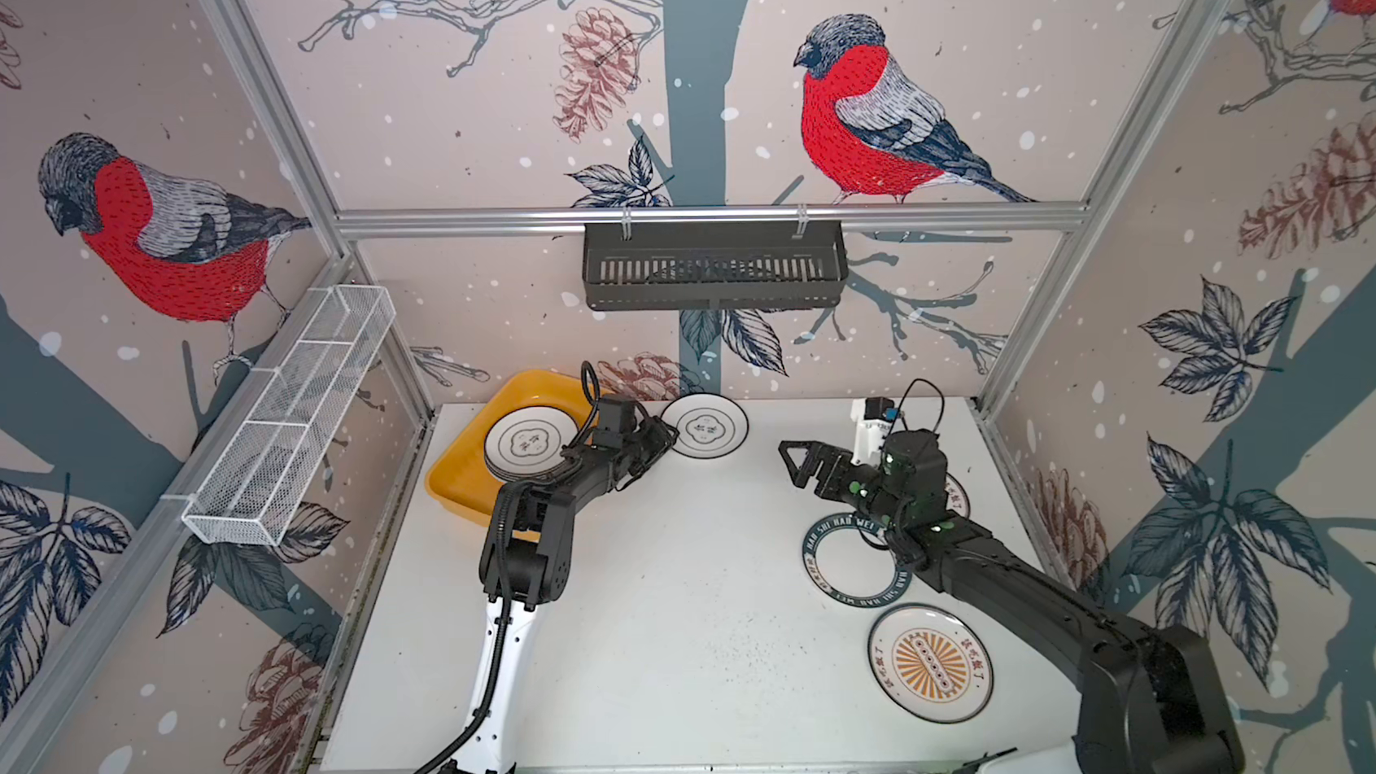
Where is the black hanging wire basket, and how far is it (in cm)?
(663, 267), 107.1 cm
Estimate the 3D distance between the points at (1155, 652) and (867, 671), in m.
0.444
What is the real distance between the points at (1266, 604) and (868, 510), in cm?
44.3
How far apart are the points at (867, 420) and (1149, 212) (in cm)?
51.5
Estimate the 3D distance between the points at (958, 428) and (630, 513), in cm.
69.9
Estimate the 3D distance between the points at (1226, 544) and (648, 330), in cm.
90.6
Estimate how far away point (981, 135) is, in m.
0.875
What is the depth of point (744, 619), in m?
0.930
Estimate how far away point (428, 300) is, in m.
1.082
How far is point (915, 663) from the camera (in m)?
0.880
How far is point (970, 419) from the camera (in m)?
1.211
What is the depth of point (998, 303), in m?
1.078
